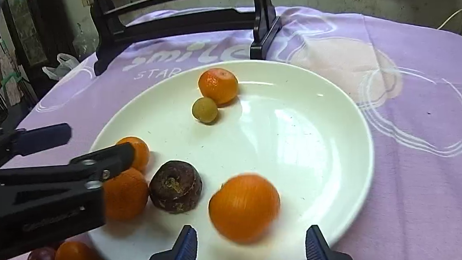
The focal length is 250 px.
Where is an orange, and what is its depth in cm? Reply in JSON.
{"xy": [244, 208], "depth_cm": 14.5}
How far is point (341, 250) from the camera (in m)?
0.161
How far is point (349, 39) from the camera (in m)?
0.328
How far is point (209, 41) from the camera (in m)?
0.398
